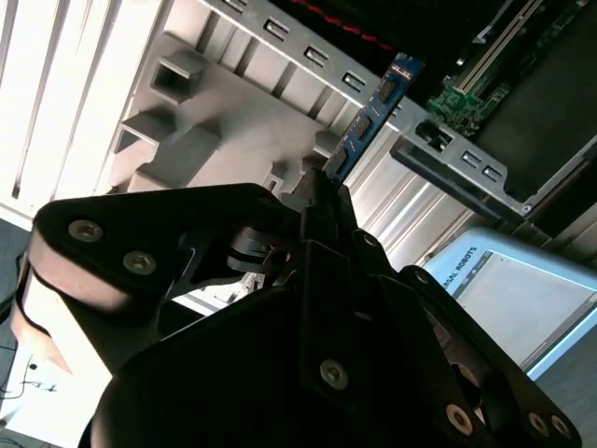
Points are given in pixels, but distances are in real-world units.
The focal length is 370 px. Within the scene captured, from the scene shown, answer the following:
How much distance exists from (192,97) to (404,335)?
0.32 metres

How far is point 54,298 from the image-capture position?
0.07 metres

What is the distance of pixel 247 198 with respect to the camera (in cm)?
11.2

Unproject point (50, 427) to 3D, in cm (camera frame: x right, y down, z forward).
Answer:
(-123.4, 103.0, 182.8)

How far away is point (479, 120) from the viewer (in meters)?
0.34

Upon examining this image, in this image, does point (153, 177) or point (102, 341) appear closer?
point (102, 341)

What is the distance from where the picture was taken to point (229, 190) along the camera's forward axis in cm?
11.1

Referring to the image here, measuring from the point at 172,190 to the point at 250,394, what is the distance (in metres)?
0.06

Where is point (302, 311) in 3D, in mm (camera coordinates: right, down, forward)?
(1, 19, 77)

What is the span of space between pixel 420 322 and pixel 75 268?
7.6 cm

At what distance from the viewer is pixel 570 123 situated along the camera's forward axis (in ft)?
0.78

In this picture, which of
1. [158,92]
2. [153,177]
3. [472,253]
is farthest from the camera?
[472,253]

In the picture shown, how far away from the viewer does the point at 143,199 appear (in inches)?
3.59

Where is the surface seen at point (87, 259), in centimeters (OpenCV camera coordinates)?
(-4.0, 0.7, 6.9)

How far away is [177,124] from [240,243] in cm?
28.7

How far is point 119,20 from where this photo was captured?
324 mm

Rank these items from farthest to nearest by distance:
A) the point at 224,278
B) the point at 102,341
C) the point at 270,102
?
the point at 270,102
the point at 224,278
the point at 102,341

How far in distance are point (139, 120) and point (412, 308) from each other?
32.4cm

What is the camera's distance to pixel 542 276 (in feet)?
1.34

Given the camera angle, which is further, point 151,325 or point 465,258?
point 465,258

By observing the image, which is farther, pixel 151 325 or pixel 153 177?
pixel 153 177

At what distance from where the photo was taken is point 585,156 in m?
0.20

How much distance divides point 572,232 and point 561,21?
22.1cm
